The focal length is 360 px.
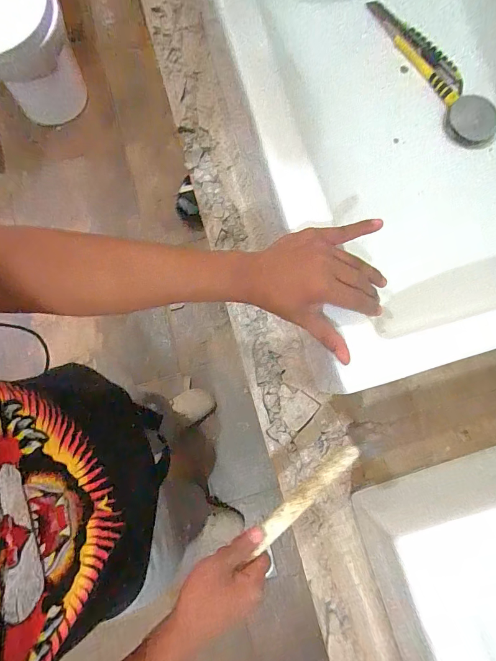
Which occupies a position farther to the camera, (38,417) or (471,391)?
(471,391)

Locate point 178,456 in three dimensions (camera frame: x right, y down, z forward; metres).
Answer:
(-0.231, 0.421, 1.220)

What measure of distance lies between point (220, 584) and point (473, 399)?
1.261 feet

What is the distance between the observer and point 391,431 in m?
0.47

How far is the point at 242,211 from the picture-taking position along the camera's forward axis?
51.6cm

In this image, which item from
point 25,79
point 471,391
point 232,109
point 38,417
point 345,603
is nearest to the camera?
point 38,417

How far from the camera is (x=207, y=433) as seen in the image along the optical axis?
1247 mm

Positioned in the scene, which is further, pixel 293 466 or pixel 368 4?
pixel 368 4

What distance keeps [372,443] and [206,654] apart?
3.674 feet

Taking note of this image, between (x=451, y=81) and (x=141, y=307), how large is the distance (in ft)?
1.70

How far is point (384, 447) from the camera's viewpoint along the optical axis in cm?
46.6

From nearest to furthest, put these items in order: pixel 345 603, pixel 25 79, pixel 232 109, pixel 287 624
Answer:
pixel 345 603
pixel 232 109
pixel 287 624
pixel 25 79

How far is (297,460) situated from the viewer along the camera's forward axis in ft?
1.51

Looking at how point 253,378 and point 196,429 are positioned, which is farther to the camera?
point 196,429

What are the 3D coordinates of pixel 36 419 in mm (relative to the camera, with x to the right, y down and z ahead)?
(-183, 77, 318)

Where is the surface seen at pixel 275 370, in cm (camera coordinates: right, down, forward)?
(3.7, 5.3, 48.3)

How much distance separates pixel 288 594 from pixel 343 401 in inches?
40.68

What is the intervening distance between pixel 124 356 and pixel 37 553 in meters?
1.09

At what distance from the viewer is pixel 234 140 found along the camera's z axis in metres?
0.54

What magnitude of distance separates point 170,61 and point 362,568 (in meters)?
0.76

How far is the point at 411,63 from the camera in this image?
1.638 ft

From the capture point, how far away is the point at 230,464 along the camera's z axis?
122.2cm

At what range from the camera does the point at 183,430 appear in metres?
1.24
